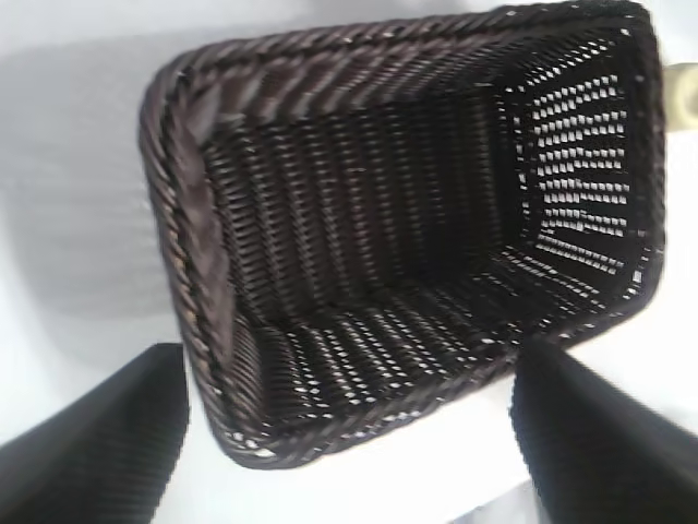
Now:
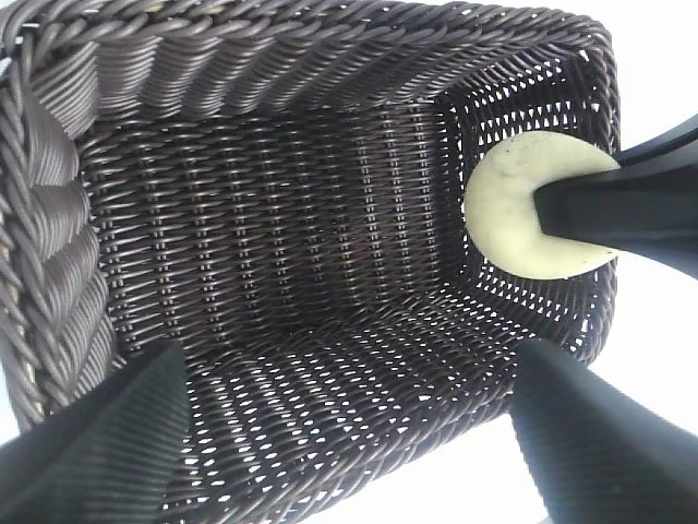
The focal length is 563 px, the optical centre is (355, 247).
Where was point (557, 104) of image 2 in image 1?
[604, 78]
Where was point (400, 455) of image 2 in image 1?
[468, 385]
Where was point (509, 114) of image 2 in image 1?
[560, 90]
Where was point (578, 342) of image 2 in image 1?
[632, 291]
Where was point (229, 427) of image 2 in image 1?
[327, 365]
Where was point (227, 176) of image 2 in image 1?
[313, 167]
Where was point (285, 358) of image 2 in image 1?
[368, 313]
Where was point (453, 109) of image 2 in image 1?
[509, 89]
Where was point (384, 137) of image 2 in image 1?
[446, 121]
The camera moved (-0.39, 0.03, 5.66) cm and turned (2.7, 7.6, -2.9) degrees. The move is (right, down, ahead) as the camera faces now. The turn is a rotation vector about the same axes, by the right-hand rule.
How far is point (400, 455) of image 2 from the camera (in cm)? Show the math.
In image 1: (468, 385)
Lens distortion: small
Without the rotation = (468, 385) rotated by (-2.7, -7.6, 2.9) degrees = (385, 415)
Shift in y = 415 - 455 = -40 px
Pixels from centre = 415 - 247 = 168 px
Depth = (focal length × move down - pixels from centre × move ahead) / shift = (563 × 0.03 - 168 × 5.66) / (-40) = (16.89 - 950.88) / (-40) = -933.99 / (-40) = 23.3 cm
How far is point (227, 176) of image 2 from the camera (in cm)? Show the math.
In image 1: (313, 167)
Lens distortion: small
Without the rotation = (313, 167) rotated by (-2.7, -7.6, 2.9) degrees = (241, 189)
Shift in x = 241 - 227 = 14 px
Pixels from centre = 241 - 355 = -114 px
Depth = (focal length × move right - pixels from centre × move ahead) / shift = (563 × (-0.39) - (-114) × 5.66) / 14 = (-219.57 - (-645.24)) / 14 = 425.67 / 14 = 30.4 cm
